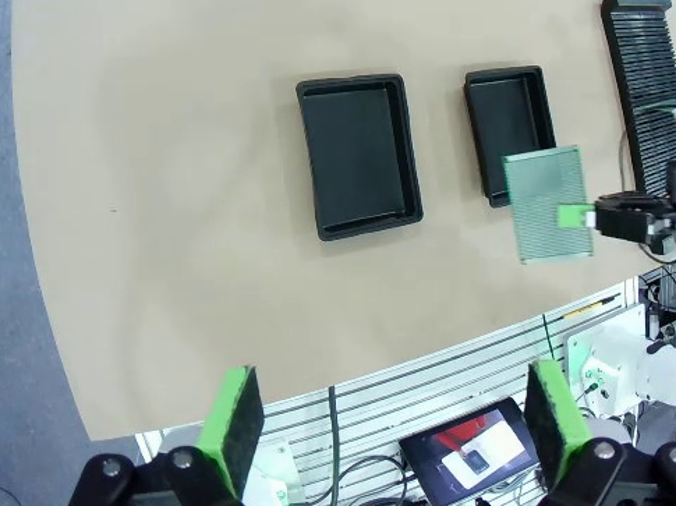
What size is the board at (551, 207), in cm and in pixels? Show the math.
True size: about 11.4 cm
Edges: (542, 151), (559, 257)
Size in the image = sqrt((559 - 542)^2 + (257 - 151)^2) = 107 px
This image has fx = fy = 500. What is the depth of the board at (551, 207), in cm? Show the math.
Distance from the camera = focal length * true size / size in the image = 500 * 11.4 / 107 = 53.3 cm
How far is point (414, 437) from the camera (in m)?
0.837
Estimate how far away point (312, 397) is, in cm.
77.0
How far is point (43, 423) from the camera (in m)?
1.176
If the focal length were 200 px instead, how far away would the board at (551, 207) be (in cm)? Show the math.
Distance from the camera = focal length * true size / size in the image = 200 * 11.4 / 107 = 21.3 cm
